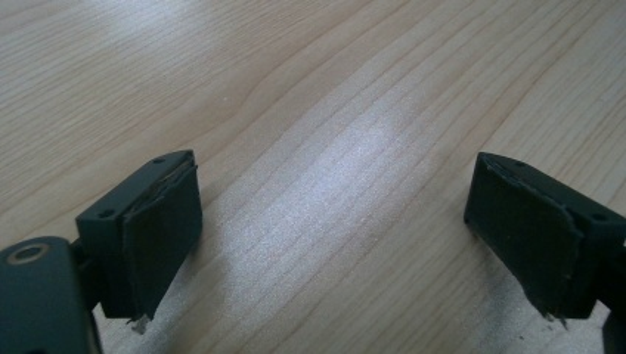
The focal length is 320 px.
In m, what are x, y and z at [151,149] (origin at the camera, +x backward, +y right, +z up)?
(-0.110, -0.056, 0.010)

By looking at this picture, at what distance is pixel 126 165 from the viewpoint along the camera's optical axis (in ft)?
0.35

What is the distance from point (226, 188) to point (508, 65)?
0.12m

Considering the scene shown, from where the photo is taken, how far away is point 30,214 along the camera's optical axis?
0.327 ft

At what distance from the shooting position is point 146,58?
0.415 ft

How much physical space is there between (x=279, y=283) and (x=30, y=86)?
0.12 metres

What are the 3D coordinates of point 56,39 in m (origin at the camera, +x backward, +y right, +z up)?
(-0.129, -0.104, 0.056)

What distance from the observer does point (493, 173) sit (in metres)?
0.08

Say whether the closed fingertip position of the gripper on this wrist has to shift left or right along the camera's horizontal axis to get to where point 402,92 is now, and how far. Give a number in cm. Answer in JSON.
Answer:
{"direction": "right", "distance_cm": 2.4}

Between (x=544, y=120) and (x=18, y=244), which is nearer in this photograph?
(x=18, y=244)

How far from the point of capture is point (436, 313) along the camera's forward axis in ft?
0.30

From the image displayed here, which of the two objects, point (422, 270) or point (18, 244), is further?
point (422, 270)

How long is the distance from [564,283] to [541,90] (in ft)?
0.30

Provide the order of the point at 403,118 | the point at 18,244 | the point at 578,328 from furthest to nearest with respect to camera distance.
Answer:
the point at 403,118, the point at 578,328, the point at 18,244

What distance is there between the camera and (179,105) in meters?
0.12

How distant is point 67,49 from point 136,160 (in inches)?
2.47

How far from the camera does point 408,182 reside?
0.353 feet

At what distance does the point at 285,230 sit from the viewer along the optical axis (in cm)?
10.0

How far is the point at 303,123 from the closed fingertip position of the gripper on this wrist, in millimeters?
26

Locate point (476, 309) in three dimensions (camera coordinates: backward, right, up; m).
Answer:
(-0.092, 0.047, -0.038)

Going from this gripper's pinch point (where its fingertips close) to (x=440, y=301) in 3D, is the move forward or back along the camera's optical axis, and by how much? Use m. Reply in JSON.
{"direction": "back", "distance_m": 0.019}

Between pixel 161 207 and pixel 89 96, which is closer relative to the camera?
pixel 161 207

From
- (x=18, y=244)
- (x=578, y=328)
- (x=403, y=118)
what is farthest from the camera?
(x=403, y=118)

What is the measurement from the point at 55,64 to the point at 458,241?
0.529ft

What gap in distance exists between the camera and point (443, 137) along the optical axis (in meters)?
0.12

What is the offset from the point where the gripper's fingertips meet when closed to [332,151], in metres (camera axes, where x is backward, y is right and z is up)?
(0.000, -0.003, 0.011)

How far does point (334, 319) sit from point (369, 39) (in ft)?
0.36
